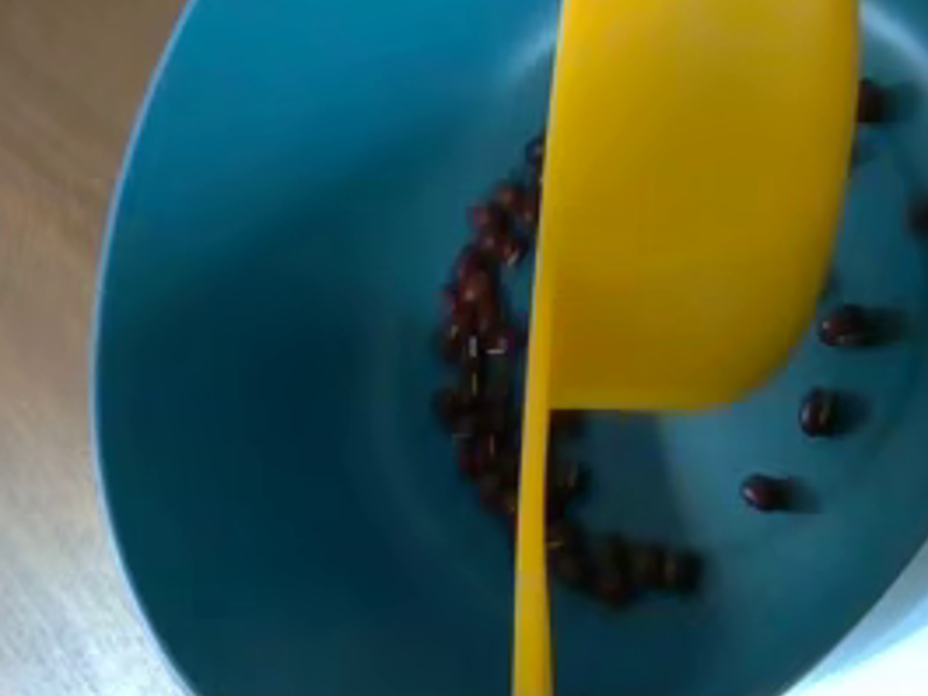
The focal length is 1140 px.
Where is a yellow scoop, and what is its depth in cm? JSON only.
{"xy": [709, 33], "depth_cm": 11.7}
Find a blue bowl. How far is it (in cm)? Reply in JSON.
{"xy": [348, 85], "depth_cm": 22.9}
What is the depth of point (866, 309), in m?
0.184
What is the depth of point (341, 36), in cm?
22.3
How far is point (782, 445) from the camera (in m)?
0.189
